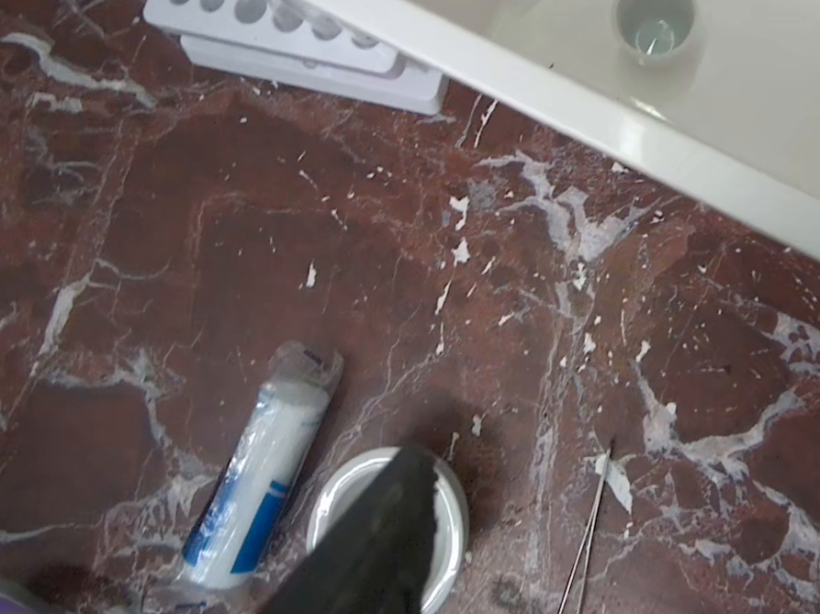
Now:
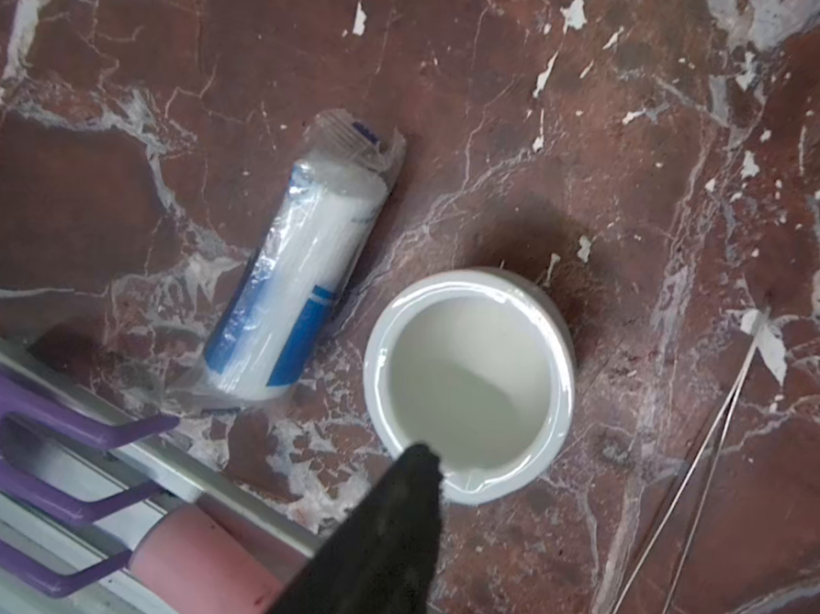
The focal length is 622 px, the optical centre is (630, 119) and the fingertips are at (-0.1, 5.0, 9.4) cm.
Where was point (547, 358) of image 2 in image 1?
[447, 518]
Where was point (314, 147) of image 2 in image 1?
[275, 372]
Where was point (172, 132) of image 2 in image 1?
[167, 378]
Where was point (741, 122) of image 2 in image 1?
[580, 313]
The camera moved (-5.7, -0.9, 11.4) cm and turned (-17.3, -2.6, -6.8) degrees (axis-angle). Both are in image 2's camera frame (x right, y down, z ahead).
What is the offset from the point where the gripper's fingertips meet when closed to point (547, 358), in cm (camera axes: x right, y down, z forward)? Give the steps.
Same point in image 1: (447, 518)
Lens distortion: small, but non-square pixels can throw off triangulation
Depth ~ 19.7 cm
Right of the camera ~ -2.6 cm
Down from the camera ~ 7.1 cm
From the fingertips = (right, down, depth) - fingertips = (-2.6, 7.1, 19.7) - (-0.1, 5.0, 9.4) = (-2.5, 2.1, 10.3) cm
Would the fingertips close on that exact spot? no
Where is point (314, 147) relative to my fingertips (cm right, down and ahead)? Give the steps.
Same point in image 1: (275, 372)
Lens distortion: small, but non-square pixels can throw off triangulation
Depth ~ 21.1 cm
Right of the camera = (x - centre x) * depth / focal length = (314 - 630) * 21.1 / 622 = -10.7 cm
Down from the camera = (y - centre y) * depth / focal length = (147 - 119) * 21.1 / 622 = 0.9 cm
From the fingertips = (right, down, depth) - fingertips = (-10.7, 0.9, 21.1) - (-0.1, 5.0, 9.4) = (-10.6, -4.1, 11.7) cm
Would the fingertips close on that exact spot? no
